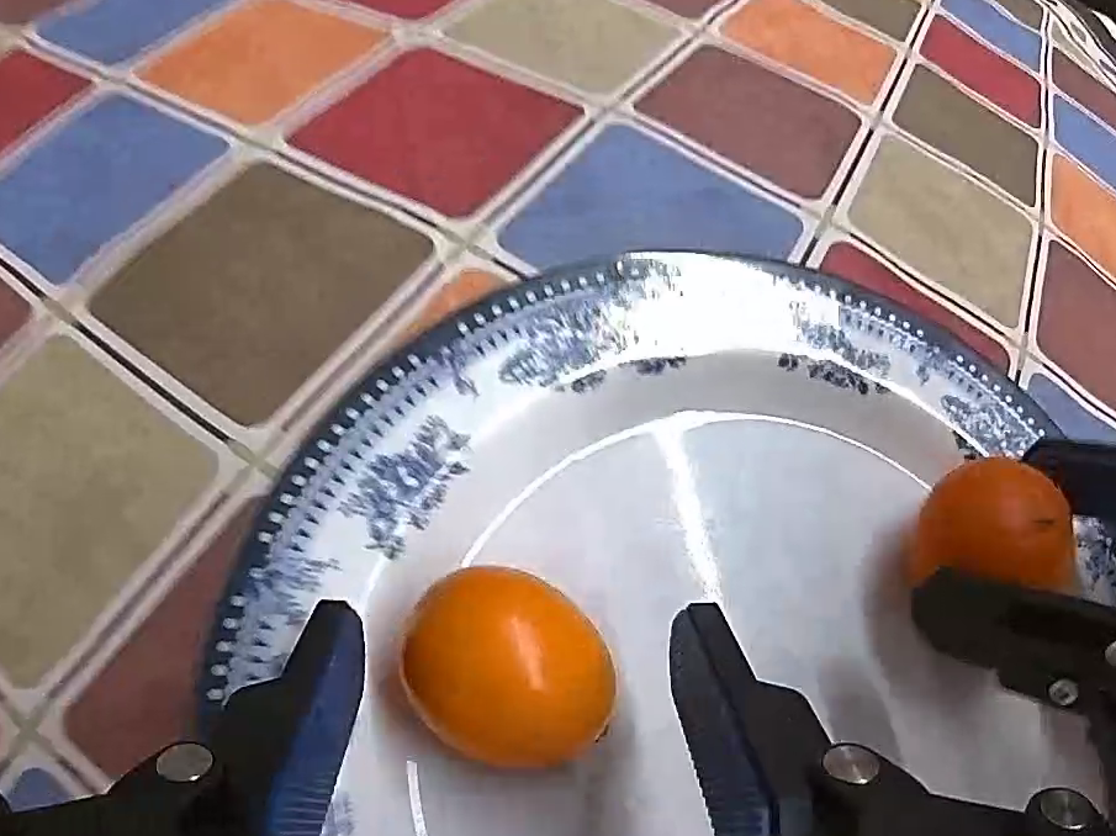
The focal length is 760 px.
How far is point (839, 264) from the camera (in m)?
0.202
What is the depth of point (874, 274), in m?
0.202
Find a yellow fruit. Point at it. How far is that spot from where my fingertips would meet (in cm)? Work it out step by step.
Where the fingertips would meet: at (515, 626), depth ≈ 13.1 cm
Yellow fruit: at (508, 672), depth ≈ 11.2 cm
Forward = object depth − fingertip depth = 11.2 − 13.1 = -1.9 cm
Right of the fingertips ≈ -0.1 cm
Down from the fingertips ≈ 0.2 cm
Straight-line distance = √(forward² + right² + down²) = √((-1.9)² + (-0.1)² + 0.2²) = 1.9 cm
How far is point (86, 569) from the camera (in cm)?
13.9
